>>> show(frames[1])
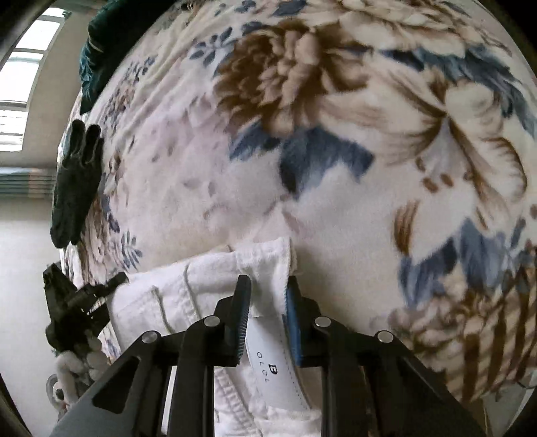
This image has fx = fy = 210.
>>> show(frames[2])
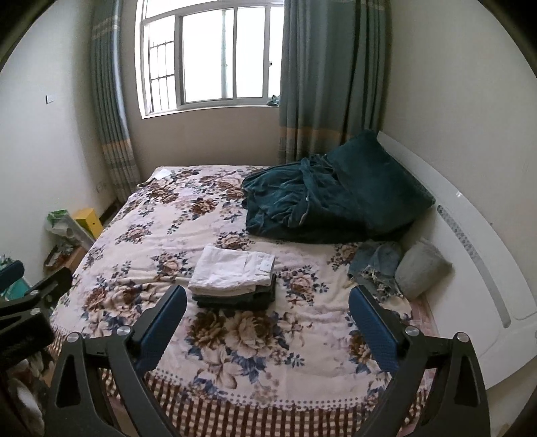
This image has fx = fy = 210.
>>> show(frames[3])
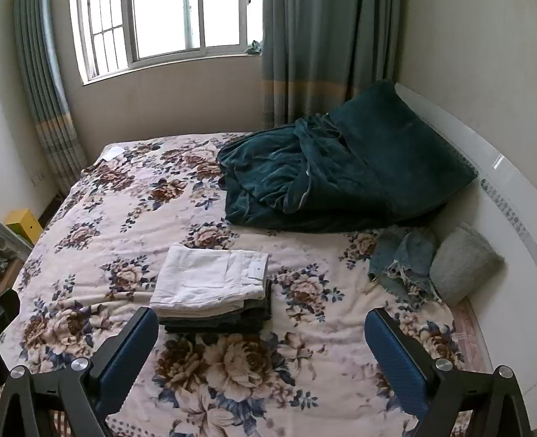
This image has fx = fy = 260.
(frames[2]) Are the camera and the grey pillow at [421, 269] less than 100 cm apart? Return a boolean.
True
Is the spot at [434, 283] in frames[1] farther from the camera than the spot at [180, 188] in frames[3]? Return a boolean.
False
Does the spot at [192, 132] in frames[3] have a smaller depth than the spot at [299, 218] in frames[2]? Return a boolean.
False
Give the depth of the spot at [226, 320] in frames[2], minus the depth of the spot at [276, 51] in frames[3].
-57.7 cm
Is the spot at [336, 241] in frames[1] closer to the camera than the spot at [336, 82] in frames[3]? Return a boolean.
True
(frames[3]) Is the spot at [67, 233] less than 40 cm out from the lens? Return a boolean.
False
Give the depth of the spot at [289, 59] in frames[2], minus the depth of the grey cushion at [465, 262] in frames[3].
49.5 cm
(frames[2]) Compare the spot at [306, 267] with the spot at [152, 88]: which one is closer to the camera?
The spot at [306, 267]
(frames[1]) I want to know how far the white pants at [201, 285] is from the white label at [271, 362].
7.6 cm
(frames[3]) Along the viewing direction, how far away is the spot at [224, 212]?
96.9 cm
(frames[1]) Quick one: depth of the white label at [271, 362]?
11.3 cm
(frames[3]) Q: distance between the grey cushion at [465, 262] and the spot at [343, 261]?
43.6 cm
